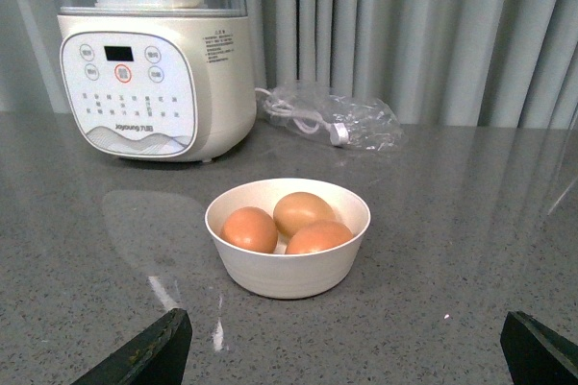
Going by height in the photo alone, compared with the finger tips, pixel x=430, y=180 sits higher.
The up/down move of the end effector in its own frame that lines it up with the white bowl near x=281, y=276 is 0.074 meters down.
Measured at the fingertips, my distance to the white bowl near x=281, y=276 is 0.144 meters.
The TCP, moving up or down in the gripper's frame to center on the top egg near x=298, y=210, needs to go 0.061 meters down.
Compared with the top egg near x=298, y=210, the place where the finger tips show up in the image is lower.
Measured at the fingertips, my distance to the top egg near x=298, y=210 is 0.197 meters.
